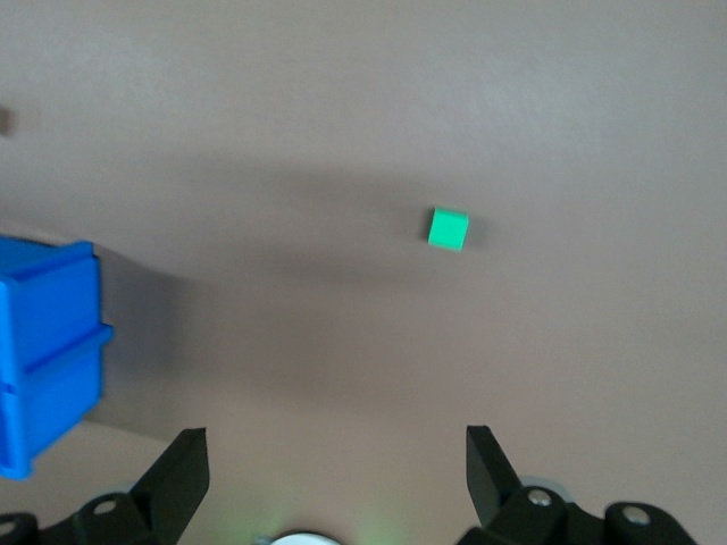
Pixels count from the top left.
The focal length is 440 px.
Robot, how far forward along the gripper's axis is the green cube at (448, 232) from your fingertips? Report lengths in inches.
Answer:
11.9 in or so.
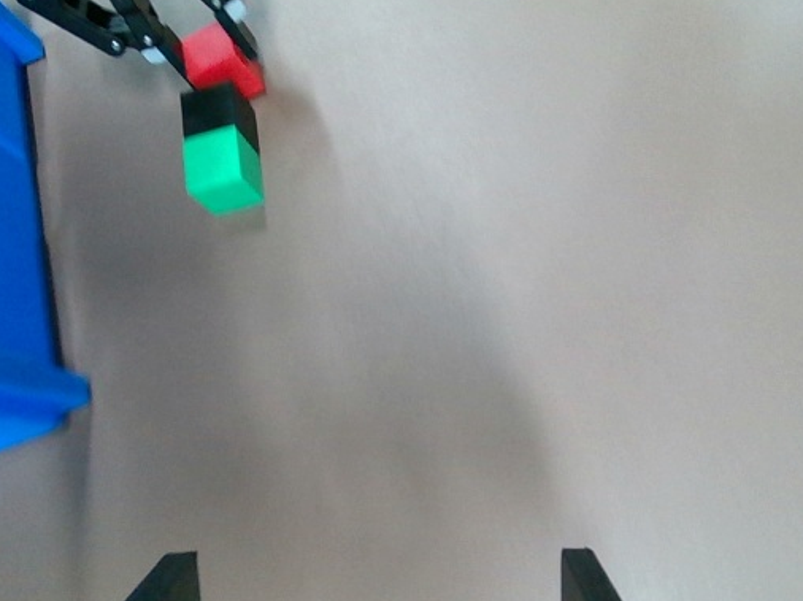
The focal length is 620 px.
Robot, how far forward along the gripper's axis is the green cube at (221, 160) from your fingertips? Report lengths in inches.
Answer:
8.5 in or so.
